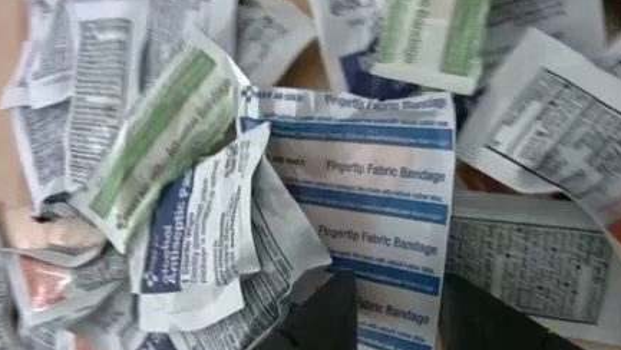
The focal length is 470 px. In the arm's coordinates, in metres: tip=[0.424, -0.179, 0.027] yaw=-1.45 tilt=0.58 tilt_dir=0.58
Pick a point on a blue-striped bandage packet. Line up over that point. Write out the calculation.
Blue-striped bandage packet: pixel (382, 214)
Going straight down, the gripper lands at: (398, 293)
Offset right in the picture: about 0.000 m
Offset up in the picture: about 0.017 m
Picture right, in the arm's axes = (cos(yaw), sin(yaw)) = (cos(-1.45), sin(-1.45)) = (0.121, -0.993)
Picture up, in the arm's axes = (-sin(yaw), cos(yaw)) = (0.993, 0.121)
Move = offset right * picture right + offset up * picture up = 0.000 * (0.121, -0.993) + 0.017 * (0.993, 0.121) = (0.017, 0.002) m
Goal = tip + move = (0.424, -0.179) + (0.017, 0.002) = (0.441, -0.177) m
Distance to move = sqrt(0.017^2 + 0.002^2) = 0.017 m
Lined up before moving (within 0.02 m)? 0.017 < 0.02, so yes
